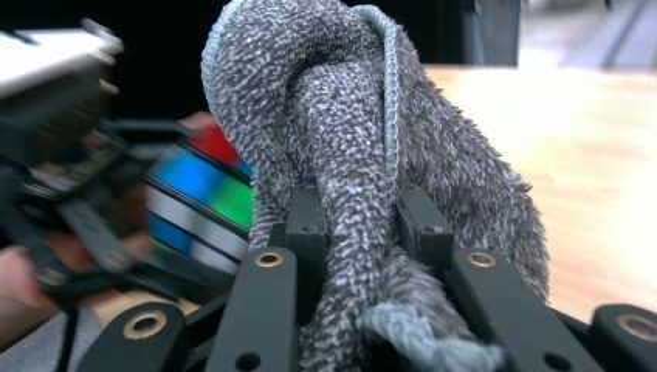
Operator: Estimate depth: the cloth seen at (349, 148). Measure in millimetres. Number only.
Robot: 90
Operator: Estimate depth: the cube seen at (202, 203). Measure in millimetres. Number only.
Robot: 134
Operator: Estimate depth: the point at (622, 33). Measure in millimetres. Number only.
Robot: 1492
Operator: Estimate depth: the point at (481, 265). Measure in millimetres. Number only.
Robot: 71
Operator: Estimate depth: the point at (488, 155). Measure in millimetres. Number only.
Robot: 118
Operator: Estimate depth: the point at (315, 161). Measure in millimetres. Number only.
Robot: 94
